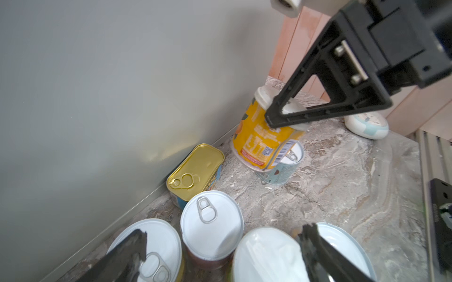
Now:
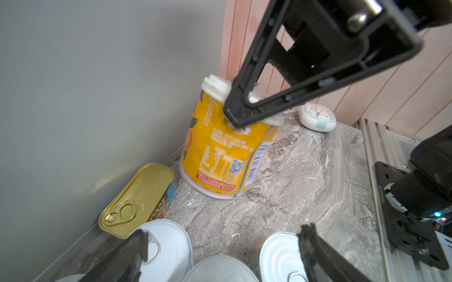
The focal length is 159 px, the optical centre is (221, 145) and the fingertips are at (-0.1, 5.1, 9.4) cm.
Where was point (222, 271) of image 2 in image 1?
[275, 239]
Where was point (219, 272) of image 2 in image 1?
[273, 240]
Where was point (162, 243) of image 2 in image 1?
[218, 210]
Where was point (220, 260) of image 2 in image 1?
[272, 231]
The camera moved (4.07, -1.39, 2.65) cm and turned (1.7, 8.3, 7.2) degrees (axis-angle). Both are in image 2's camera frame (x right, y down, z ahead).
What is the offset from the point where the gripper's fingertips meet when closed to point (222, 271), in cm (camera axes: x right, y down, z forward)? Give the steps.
Same point in image 1: (275, 239)
Lens distortion: small
Without the rotation = (275, 239) rotated by (-1.7, -8.3, -7.2) degrees = (262, 235)
Parallax in x = 262 - 222 = 40 px
Pixels from centre = 262 - 221 = 41 px
Depth = (focal length * move right - pixels from centre * move ahead) / parallax = (159 * 4.07 - 41 * 2.65) / 40 = (647.13 - 108.65) / 40 = 538.48 / 40 = 13.5 cm
Right of the camera ≈ 0.1 cm
Down from the camera ≈ 10.1 cm
From the fingertips = (right, down, depth) - fingertips = (0.1, 10.1, 13.5) - (-0.1, 5.1, 9.4) = (0.2, 5.0, 4.1) cm
Between the fingers? no
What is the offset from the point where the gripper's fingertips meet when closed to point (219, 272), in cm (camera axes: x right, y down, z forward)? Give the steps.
Same point in image 1: (273, 240)
Lens distortion: small
Without the rotation = (273, 240) rotated by (-1.7, -8.3, -7.2) degrees = (261, 237)
Parallax in x = 261 - 219 = 42 px
Pixels from centre = 261 - 221 = 40 px
Depth = (focal length * move right - pixels from centre * move ahead) / parallax = (159 * 4.07 - 40 * 2.65) / 42 = (647.13 - 106) / 42 = 541.13 / 42 = 12.9 cm
Right of the camera ≈ -0.1 cm
Down from the camera ≈ 9.7 cm
From the fingertips = (right, down, depth) - fingertips = (-0.1, 9.7, 12.9) - (-0.1, 5.1, 9.4) = (0.0, 4.6, 3.5) cm
Between the fingers? no
